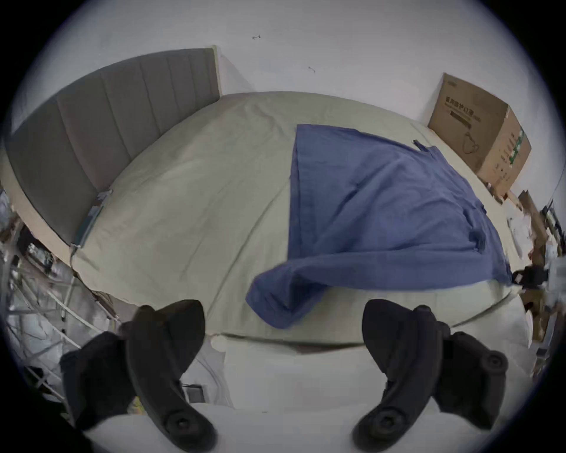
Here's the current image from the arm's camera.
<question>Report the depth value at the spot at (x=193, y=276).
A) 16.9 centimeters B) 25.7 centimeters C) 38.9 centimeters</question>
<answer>A</answer>
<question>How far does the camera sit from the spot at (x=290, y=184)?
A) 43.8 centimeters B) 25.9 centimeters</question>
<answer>B</answer>
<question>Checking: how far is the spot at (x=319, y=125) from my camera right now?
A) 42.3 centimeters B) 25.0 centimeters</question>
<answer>A</answer>
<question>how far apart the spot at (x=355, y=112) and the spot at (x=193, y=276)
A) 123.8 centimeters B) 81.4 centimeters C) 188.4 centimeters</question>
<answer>B</answer>
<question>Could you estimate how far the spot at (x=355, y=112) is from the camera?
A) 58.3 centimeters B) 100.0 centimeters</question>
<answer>A</answer>
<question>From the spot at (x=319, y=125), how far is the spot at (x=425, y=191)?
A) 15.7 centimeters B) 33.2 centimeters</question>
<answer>B</answer>
